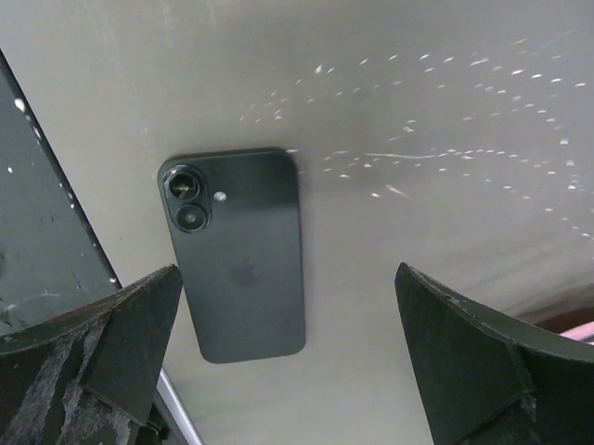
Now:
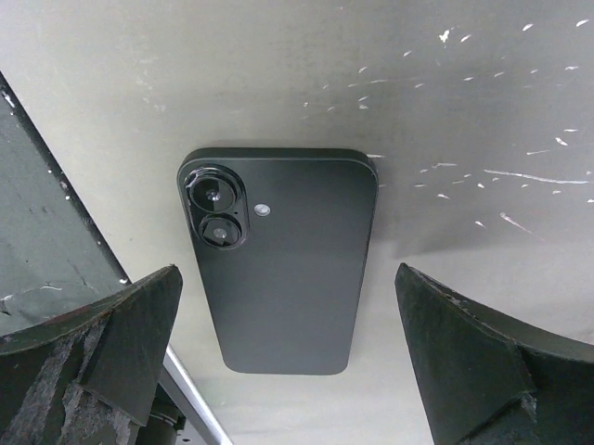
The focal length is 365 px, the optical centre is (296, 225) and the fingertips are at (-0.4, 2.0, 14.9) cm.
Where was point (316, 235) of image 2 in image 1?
[261, 213]
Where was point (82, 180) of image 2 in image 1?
[84, 190]
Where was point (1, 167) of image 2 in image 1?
[23, 184]
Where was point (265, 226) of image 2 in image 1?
[223, 210]
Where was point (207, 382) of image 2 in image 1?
[186, 385]
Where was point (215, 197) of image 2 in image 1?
[185, 188]
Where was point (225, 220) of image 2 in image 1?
[194, 206]
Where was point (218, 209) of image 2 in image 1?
[188, 198]
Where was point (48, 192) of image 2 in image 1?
[57, 202]
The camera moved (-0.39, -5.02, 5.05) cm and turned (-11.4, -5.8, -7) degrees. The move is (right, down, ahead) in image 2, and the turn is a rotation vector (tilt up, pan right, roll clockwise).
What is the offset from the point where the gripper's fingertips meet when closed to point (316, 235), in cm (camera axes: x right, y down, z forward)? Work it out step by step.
In image 1: (261, 213)
Lens distortion: small
Without the rotation = (261, 213) rotated by (11.4, 5.8, 7) degrees = (304, 137)
Disparity in y = 137 − 235 = -98 px
Pixels from centre = 137 − 225 = -88 px
Depth = (focal length × move down − pixels from centre × move ahead) / disparity = (365 × (-5.02) − (-88) × 5.05) / (-98) = (-1832.3 − (-444.4)) / (-98) = -1387.9 / (-98) = 14.2 cm
Right of the camera = (x − centre x) × depth / focal length = (316 − 296) × 14.2 / 365 = 0.8 cm
Down from the camera = (y − centre y) × depth / focal length = (235 − 225) × 14.2 / 365 = 0.4 cm
Offset = (right, down, depth) − fingertips = (0.8, 0.4, 14.2) − (-0.4, 2.0, 14.9) = (1.2, -1.6, -0.7) cm
Is that point where the fingertips would close? maybe
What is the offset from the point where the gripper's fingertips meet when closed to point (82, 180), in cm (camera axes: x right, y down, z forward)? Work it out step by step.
In image 1: (84, 190)
Lens distortion: small
Without the rotation = (84, 190) rotated by (11.4, 5.8, 7) degrees = (133, 95)
Disparity in y = 95 − 180 = -85 px
Pixels from centre = 95 − 225 = -130 px
Depth = (focal length × move down − pixels from centre × move ahead) / disparity = (365 × (-5.02) − (-130) × 5.05) / (-85) = (-1832.3 − (-656.5)) / (-85) = -1175.8 / (-85) = 13.8 cm
Right of the camera = (x − centre x) × depth / focal length = (82 − 296) × 13.8 / 365 = -8.1 cm
Down from the camera = (y − centre y) × depth / focal length = (180 − 225) × 13.8 / 365 = -1.7 cm
Offset = (right, down, depth) − fingertips = (-8.1, -1.7, 13.8) − (-0.4, 2.0, 14.9) = (-7.7, -3.7, -1.1) cm
Is that point where the fingertips would close? no
